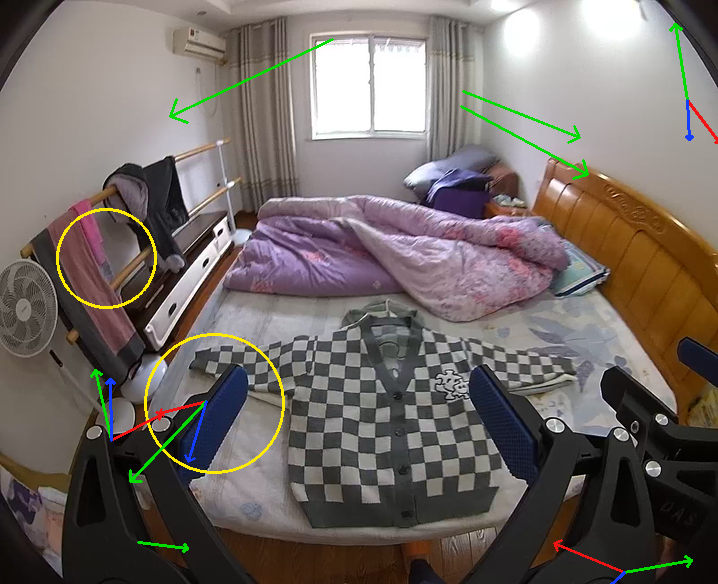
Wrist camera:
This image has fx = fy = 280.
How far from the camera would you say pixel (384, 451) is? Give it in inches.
22 inches
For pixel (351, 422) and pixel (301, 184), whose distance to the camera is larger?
pixel (301, 184)
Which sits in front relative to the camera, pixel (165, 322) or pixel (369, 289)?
pixel (369, 289)
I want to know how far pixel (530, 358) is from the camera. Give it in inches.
32 inches
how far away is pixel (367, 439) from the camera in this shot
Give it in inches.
24 inches
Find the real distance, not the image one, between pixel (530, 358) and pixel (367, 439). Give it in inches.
25 inches
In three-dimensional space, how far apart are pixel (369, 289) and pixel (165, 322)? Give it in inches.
51 inches
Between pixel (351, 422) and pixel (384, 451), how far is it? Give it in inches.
5 inches
